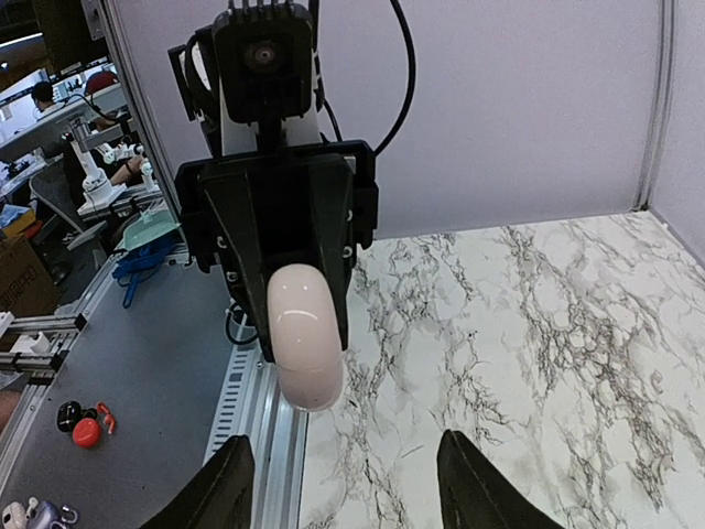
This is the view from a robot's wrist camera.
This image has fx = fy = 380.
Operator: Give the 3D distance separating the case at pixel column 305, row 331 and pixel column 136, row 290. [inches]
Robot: Approximately 29.5 in.
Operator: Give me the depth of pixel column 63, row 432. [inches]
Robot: Approximately 17.5 in.
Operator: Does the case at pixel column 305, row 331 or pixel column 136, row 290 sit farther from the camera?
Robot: Pixel column 136, row 290.
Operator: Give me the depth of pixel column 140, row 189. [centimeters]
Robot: Approximately 116.8 cm.
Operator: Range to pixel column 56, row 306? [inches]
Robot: Approximately 86.6 in.
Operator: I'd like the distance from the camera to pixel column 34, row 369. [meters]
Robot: Approximately 0.558 m.
